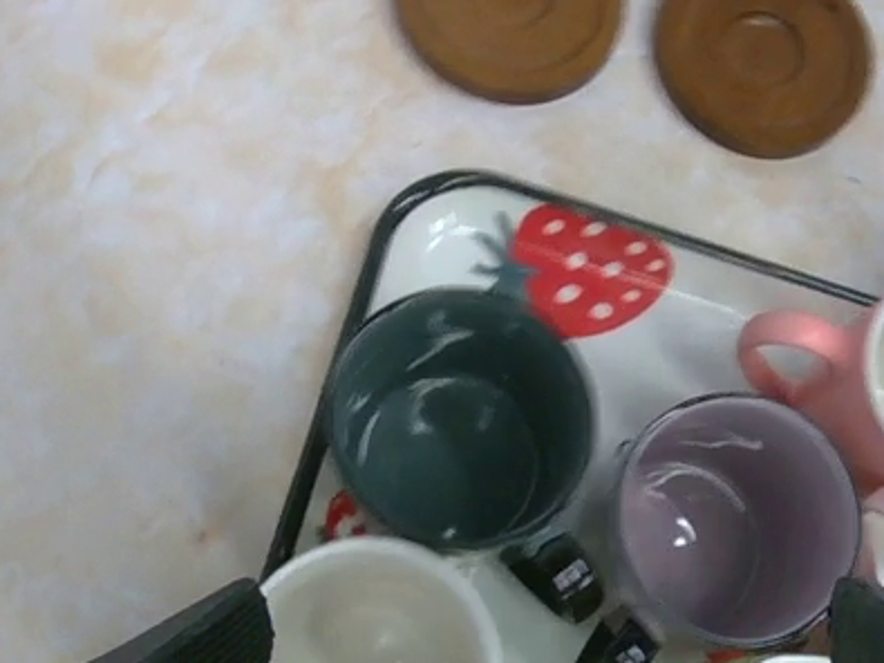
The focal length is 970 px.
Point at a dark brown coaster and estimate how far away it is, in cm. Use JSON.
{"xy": [509, 7], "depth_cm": 45.0}
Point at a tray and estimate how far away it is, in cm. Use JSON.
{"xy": [654, 321], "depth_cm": 43.7}
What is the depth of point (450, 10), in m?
0.44
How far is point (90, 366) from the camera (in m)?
0.40
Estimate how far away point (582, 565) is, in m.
0.38
